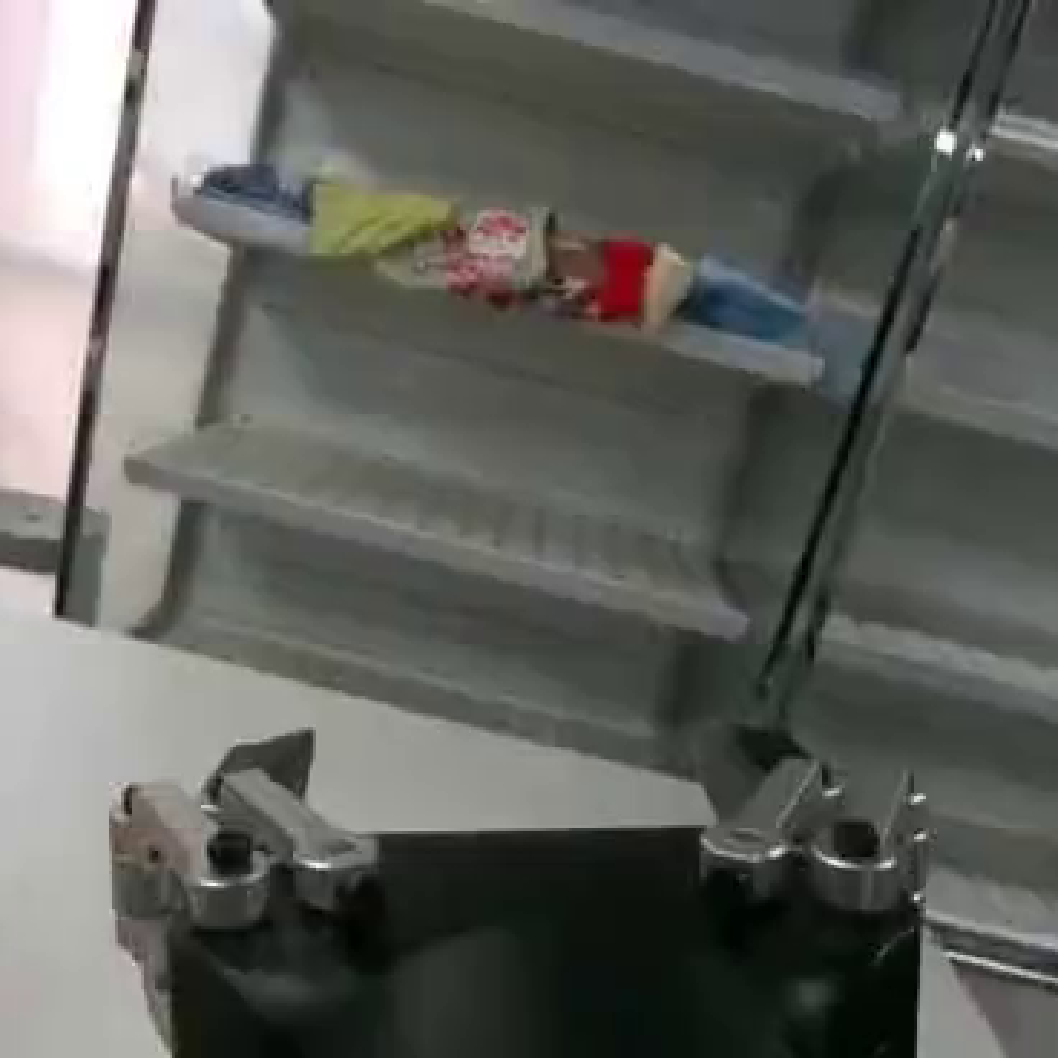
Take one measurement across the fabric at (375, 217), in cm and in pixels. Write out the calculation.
Actual size ≈ 19.0 cm
Edge pixels: (311, 217), (455, 217)
Size in pixels = 455 − 311 = 144 px
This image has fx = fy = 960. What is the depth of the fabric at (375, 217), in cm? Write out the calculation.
Distance = focal length × actual size ÷ size in pixels = 960 × 19.0 ÷ 144 = 126.7 cm
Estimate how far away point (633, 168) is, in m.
1.539
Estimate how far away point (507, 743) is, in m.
0.637
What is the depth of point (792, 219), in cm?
153.9
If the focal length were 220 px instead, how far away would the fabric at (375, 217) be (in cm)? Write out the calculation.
Distance = focal length × actual size ÷ size in pixels = 220 × 19.0 ÷ 144 = 29.0 cm
